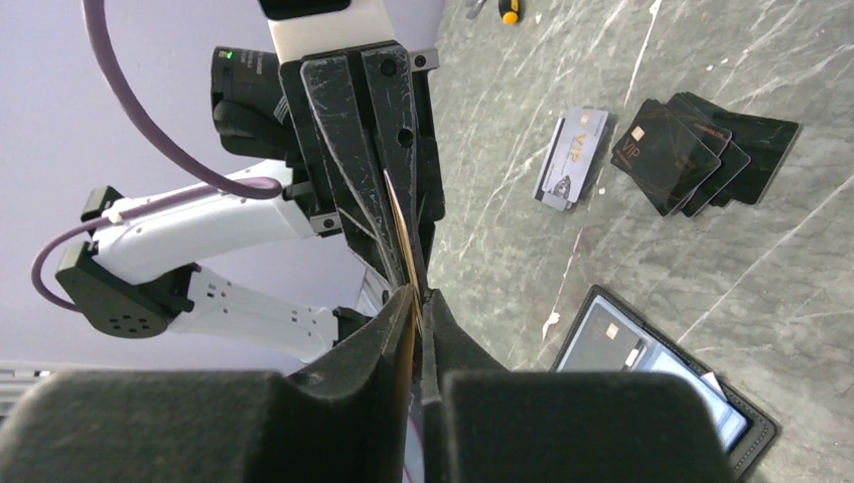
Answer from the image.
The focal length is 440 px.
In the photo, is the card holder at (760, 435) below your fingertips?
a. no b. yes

b

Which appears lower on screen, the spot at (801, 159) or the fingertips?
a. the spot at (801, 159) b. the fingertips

b

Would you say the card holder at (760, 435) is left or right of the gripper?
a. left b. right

b

